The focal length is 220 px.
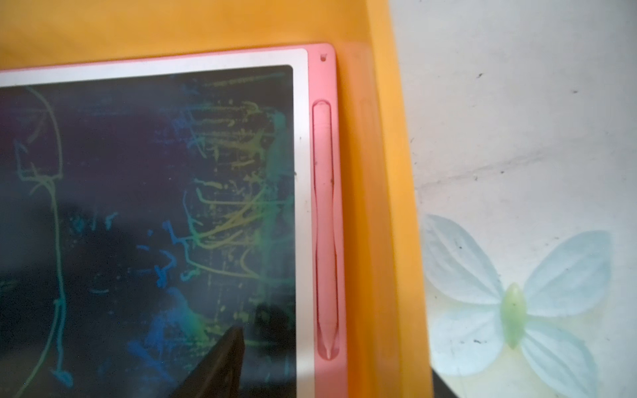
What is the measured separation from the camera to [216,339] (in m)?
0.11

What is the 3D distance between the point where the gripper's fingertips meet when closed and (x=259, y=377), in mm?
37

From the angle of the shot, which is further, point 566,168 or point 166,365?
point 566,168

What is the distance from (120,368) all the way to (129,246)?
2.24 inches

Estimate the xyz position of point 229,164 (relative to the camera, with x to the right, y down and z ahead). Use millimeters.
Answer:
(-43, -21, 114)

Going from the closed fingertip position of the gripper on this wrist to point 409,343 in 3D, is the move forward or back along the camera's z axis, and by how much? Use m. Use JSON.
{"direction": "back", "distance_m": 0.040}

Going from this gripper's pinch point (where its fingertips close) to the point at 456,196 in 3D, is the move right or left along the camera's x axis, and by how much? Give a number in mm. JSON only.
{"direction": "right", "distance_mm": 89}

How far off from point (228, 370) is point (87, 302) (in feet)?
0.32

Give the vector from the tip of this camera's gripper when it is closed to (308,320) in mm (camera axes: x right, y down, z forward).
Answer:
(-3, 0, 12)

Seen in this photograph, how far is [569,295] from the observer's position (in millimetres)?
128

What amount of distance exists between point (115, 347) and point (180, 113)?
117 mm

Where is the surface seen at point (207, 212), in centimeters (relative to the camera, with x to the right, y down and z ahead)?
(-5.4, 0.2, 11.4)

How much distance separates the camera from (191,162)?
0.377 feet

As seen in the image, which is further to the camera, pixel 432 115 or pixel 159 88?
pixel 432 115

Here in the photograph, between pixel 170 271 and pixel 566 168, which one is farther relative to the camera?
pixel 566 168

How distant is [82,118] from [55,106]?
0.02m

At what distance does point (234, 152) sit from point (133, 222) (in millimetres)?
62

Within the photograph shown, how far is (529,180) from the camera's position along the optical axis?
0.450 ft

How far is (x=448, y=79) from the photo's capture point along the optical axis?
15.0 cm

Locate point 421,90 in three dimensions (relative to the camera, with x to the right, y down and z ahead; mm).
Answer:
(73, -74, 150)

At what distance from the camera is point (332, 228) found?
0.11 m

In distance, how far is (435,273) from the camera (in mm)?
134

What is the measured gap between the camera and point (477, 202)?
0.451 feet

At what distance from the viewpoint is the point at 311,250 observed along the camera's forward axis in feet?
0.36

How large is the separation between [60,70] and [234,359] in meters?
0.17
